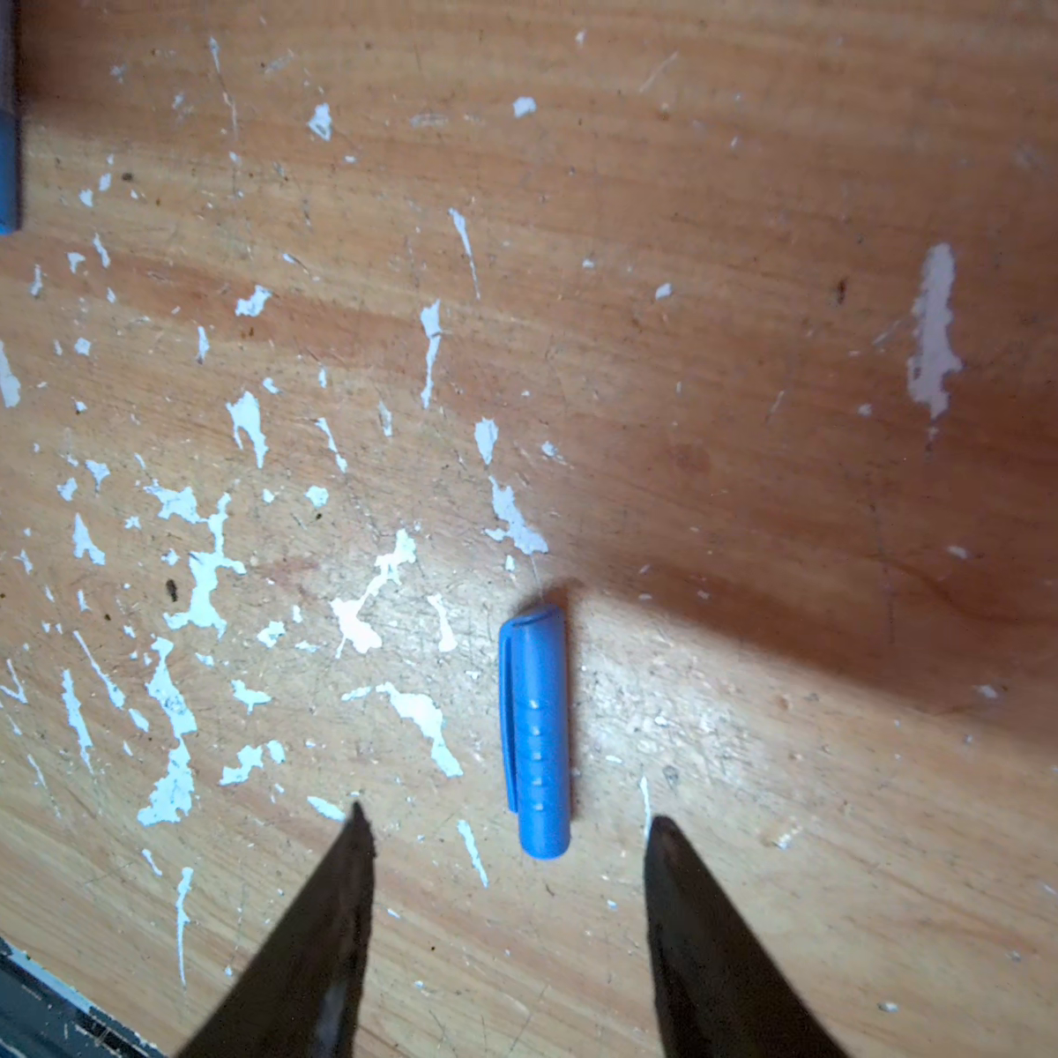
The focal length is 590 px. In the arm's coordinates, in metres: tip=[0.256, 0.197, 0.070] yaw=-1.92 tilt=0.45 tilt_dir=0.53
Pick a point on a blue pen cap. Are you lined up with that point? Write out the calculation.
Blue pen cap: pixel (532, 637)
Spot straight below the gripper: (576, 702)
Gap right in the picture ≈ -0.010 m
Gap up in the picture ≈ 0.016 m
Picture right, in the arm's axes = (cos(yaw), sin(yaw)) = (cos(-1.92), sin(-1.92)) = (-0.342, -0.940)
Picture up, in the arm's axes = (-sin(yaw), cos(yaw)) = (0.940, -0.342)
Move = gap right × picture right + gap up × picture up = -0.010 × (-0.342, -0.940) + 0.016 × (0.940, -0.342) = (0.018, 0.004) m
Target = tip + move = (0.256, 0.197) + (0.018, 0.004) = (0.274, 0.201) m
Length of the move = √(0.018² + 0.004²) = 0.018 m
Lined up (within 0.02 m)? 0.018 < 0.02, so yes
